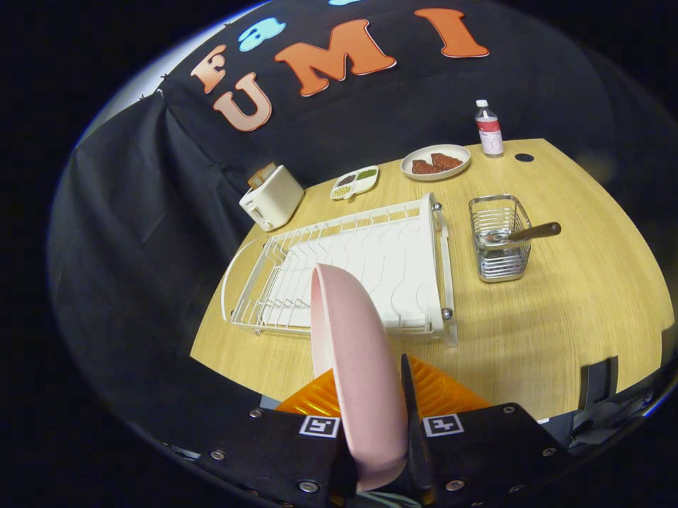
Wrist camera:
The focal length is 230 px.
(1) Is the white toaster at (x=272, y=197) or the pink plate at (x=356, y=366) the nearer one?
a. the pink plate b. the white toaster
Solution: a
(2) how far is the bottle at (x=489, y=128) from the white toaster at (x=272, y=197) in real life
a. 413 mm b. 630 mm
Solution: b
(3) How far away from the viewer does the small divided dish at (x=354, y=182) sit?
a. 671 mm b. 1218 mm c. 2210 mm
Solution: a
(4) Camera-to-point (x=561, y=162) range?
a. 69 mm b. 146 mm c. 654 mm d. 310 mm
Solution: d
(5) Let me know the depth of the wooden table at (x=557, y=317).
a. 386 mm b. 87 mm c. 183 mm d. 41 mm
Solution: c
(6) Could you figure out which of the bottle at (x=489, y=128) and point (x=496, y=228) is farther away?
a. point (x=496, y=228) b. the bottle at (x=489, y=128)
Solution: b
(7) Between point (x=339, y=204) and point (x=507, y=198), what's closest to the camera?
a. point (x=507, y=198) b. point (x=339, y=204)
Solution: a
